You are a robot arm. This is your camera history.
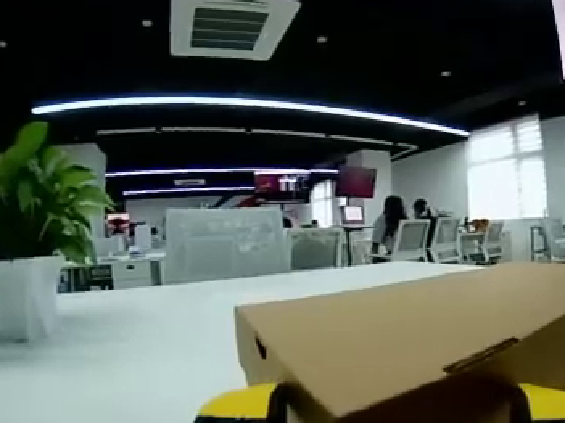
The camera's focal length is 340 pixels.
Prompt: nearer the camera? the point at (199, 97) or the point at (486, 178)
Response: The point at (199, 97) is in front.

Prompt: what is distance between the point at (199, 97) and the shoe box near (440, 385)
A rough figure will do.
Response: Approximately 13 feet.

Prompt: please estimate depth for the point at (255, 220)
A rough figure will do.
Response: 4 feet, roughly.

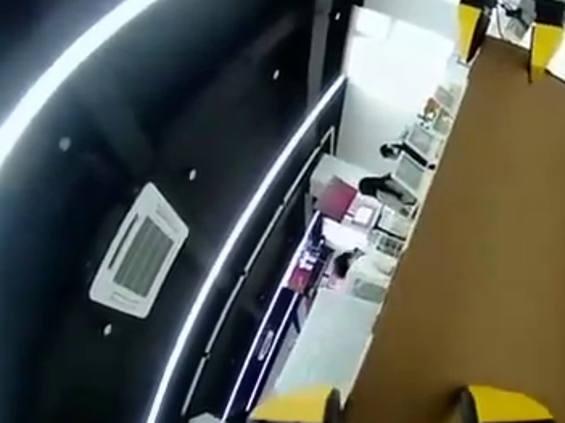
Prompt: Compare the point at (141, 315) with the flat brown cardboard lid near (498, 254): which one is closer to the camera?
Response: The closer one is the flat brown cardboard lid near (498, 254).

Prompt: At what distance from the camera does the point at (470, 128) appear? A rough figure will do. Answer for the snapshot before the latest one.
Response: It's 17 feet away.

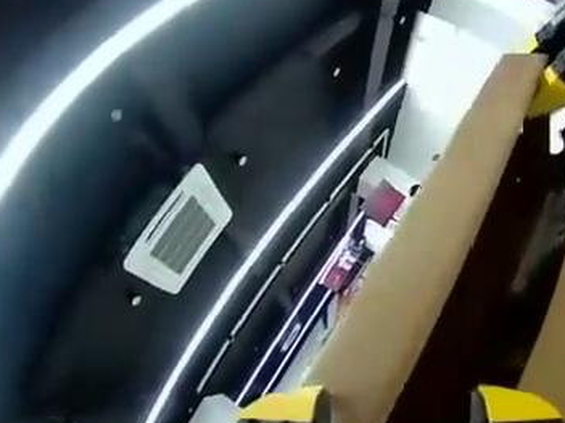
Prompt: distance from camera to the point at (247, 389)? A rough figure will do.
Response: About 17 feet.

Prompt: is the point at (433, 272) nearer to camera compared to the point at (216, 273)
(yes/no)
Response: yes

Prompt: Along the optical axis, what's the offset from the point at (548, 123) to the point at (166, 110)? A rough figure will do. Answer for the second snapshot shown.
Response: The point at (166, 110) sits 8 feet further back.

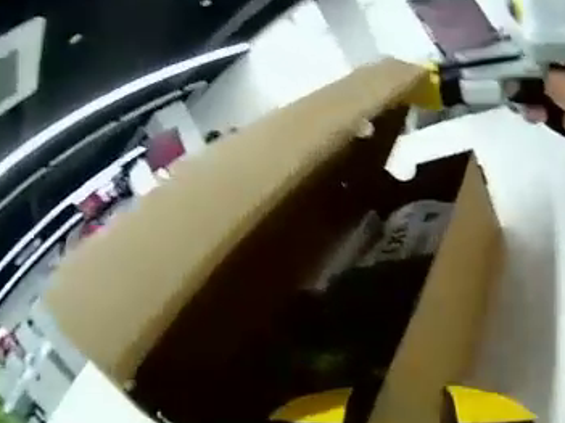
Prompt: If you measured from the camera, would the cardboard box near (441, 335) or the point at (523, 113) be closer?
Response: That's the cardboard box near (441, 335).

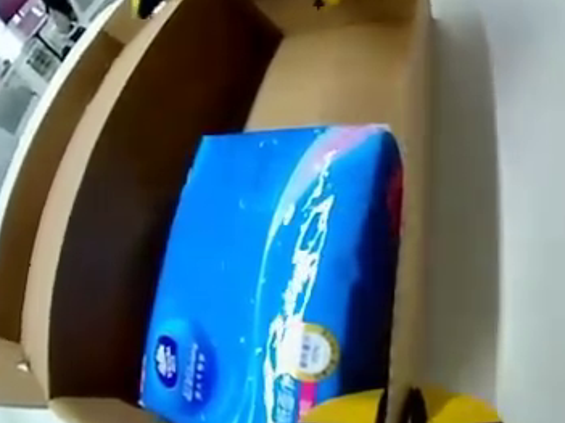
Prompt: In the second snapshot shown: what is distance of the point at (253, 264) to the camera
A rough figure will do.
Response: Roughly 17 feet from the viewpoint.

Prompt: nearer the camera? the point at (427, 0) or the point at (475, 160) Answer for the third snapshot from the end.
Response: The point at (475, 160), by the look of it.

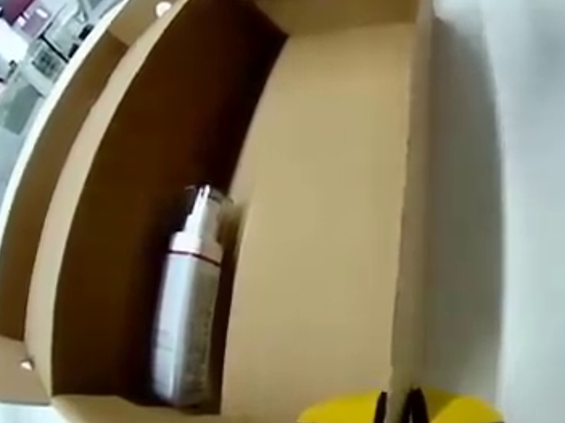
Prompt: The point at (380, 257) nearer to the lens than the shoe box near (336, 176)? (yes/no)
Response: yes

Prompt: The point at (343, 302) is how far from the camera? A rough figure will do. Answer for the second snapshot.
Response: The depth is 4 feet.

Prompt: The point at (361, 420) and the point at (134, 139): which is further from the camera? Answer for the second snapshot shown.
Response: The point at (134, 139), I'd say.

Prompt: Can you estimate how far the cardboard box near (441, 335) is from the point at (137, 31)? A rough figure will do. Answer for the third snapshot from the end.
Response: roughly 12 feet

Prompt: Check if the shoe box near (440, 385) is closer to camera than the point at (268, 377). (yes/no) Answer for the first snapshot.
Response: yes

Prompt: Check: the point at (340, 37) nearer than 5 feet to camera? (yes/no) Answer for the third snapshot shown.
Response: no

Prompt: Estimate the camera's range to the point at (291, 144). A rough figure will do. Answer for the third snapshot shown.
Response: 12 feet or so.

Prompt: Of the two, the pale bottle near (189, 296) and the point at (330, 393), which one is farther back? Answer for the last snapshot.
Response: I think the pale bottle near (189, 296).

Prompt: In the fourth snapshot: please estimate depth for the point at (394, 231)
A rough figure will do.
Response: The depth is 1 foot.

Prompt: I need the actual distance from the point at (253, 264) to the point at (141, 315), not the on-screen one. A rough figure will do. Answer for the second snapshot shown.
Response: 9 feet or so.

